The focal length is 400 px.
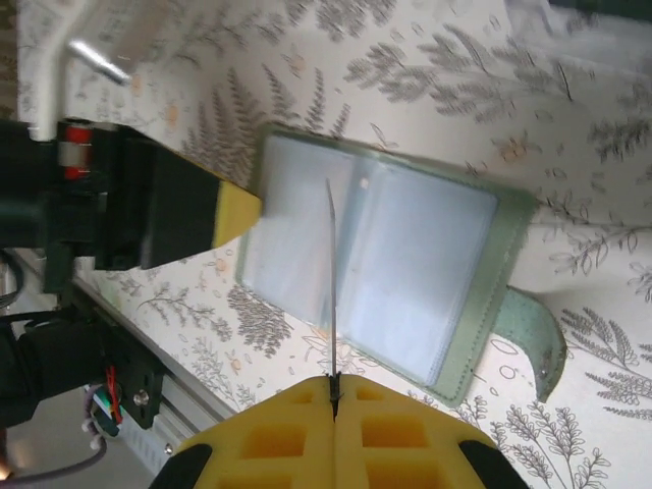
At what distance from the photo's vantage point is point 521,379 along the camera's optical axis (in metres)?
0.171

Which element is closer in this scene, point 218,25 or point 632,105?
point 632,105

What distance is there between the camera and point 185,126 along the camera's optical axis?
29.0cm

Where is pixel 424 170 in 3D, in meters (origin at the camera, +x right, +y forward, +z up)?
(0.045, 0.186, 0.034)

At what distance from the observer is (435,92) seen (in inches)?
7.08

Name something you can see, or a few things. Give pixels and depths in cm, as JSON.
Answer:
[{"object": "grey-green bifold wallet", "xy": [428, 265], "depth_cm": 18.4}]

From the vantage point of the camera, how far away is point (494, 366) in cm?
17.7

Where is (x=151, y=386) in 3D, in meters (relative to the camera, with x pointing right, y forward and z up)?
(-0.154, 0.342, -0.123)

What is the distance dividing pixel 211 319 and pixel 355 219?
0.154 meters

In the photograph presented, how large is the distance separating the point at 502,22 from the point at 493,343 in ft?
0.444

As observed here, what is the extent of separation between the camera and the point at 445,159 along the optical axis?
0.592 ft

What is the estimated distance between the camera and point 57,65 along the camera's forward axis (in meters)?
0.156

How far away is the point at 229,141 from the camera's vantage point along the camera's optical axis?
0.867 ft

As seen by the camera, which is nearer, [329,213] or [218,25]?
[329,213]

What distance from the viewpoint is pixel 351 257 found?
0.206 meters

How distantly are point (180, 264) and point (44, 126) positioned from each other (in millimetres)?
163

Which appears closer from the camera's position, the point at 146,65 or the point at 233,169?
the point at 233,169

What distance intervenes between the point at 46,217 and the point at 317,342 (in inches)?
5.91
